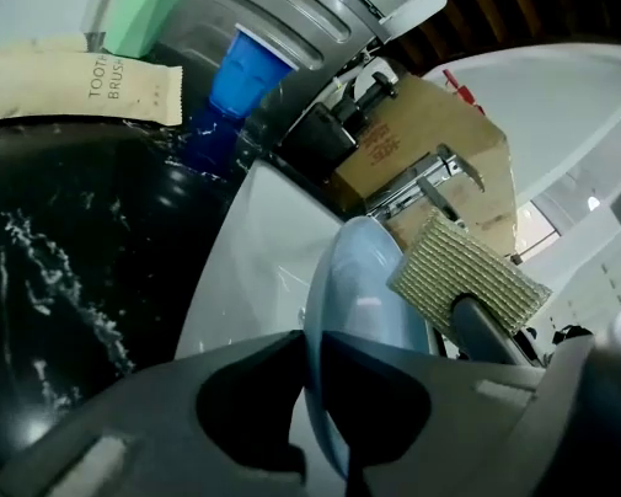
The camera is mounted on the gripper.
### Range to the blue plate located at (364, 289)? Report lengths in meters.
0.16 meters

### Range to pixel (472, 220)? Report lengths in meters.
0.37 meters

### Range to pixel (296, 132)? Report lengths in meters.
0.18 meters

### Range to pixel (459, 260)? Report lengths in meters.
0.13 meters

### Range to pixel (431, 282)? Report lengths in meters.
0.14 meters

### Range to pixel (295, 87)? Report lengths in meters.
0.37 meters

